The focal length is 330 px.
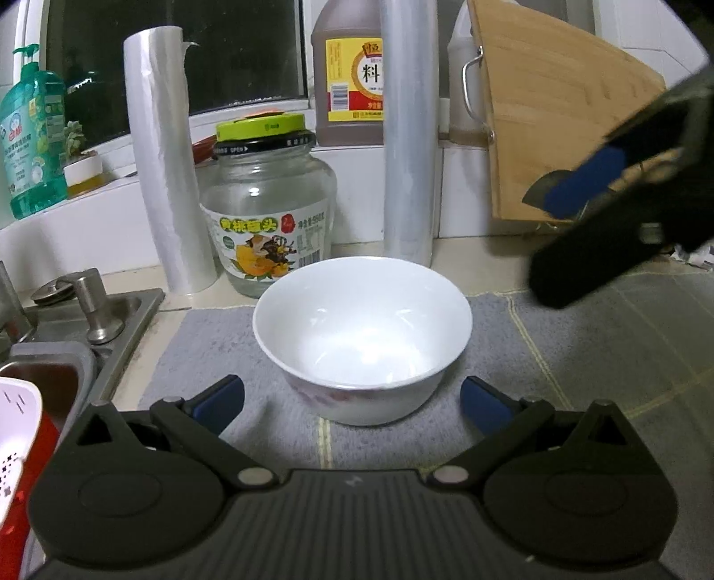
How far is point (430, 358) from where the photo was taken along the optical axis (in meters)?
0.187

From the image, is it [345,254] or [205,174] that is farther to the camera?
[345,254]

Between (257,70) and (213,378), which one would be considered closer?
(213,378)

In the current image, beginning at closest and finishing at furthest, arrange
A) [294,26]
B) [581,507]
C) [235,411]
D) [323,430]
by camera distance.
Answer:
1. [581,507]
2. [235,411]
3. [323,430]
4. [294,26]

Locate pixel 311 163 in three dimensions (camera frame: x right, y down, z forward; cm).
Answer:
(-3.3, -10.8, 24.8)

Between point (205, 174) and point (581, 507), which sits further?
point (205, 174)

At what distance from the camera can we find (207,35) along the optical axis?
318mm

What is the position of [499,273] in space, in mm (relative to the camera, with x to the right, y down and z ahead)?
(143, -25, 303)

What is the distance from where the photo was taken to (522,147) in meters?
0.255

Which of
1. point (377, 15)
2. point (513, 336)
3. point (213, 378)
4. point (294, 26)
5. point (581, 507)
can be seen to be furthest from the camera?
point (294, 26)

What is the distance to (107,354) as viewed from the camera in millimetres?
224

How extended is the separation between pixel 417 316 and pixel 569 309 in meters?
0.156

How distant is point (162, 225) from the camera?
0.819ft

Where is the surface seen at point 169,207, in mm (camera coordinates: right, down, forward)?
(-155, -77, 244)

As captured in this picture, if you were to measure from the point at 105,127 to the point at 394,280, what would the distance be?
493 mm

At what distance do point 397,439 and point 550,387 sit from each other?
0.104 metres

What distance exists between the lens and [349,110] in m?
0.301

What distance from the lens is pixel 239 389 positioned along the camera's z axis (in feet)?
0.442

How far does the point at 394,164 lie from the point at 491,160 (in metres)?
0.094

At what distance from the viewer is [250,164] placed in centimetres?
21.8

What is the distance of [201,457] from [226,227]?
0.195 metres

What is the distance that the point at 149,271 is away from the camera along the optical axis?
0.338 meters

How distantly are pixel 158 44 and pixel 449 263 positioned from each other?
33.8 cm
